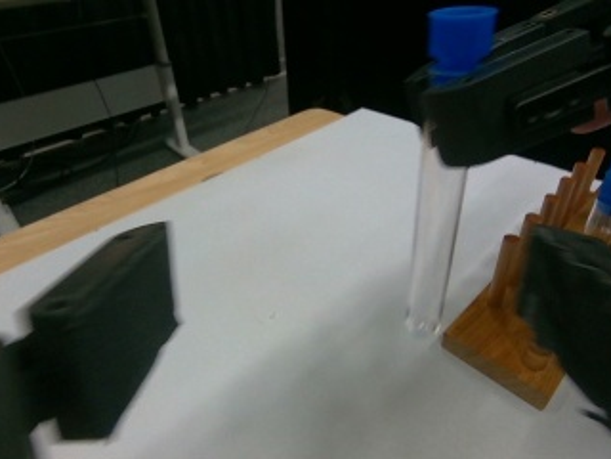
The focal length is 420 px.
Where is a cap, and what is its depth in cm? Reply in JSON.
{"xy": [461, 33], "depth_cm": 10.9}
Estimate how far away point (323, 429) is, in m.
0.235
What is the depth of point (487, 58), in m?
0.117
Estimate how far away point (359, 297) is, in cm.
31.6
